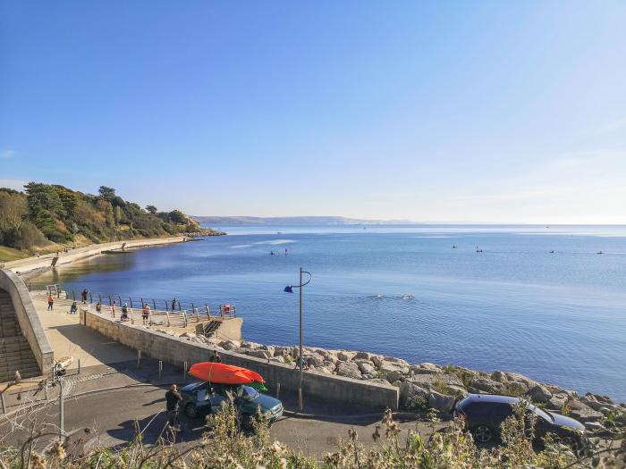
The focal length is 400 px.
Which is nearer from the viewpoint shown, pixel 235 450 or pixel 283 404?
pixel 235 450

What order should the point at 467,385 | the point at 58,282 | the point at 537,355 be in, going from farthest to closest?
the point at 58,282 → the point at 537,355 → the point at 467,385

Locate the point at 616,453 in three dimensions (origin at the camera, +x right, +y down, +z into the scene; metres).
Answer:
(2.09, 1.51, 2.78)

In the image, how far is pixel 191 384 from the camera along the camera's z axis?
12.7m

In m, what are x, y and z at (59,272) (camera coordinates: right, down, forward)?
(-43.49, 6.60, 69.19)

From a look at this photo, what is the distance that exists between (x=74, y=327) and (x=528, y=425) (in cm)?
2391

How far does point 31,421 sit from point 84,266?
84.9 metres

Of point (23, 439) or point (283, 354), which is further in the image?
point (283, 354)

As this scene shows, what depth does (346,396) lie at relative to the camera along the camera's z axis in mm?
13266

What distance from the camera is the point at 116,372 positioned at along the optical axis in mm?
16047

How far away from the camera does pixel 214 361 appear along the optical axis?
14742 millimetres

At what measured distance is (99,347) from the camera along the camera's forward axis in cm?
1948

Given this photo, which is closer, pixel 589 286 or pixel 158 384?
pixel 158 384

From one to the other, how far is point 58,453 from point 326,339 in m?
30.9

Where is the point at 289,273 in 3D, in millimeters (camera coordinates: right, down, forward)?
(-4374, 7262, 74438)

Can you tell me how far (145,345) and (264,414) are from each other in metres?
9.62

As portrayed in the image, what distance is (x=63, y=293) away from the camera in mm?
40969

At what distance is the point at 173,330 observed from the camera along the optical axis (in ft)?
86.2

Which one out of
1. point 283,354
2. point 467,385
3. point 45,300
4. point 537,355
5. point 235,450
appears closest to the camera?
point 235,450

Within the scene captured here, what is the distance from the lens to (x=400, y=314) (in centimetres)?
4197

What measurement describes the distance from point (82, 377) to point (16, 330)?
8.07 m

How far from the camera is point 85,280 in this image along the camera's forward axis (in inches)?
2495

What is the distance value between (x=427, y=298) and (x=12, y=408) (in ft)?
146
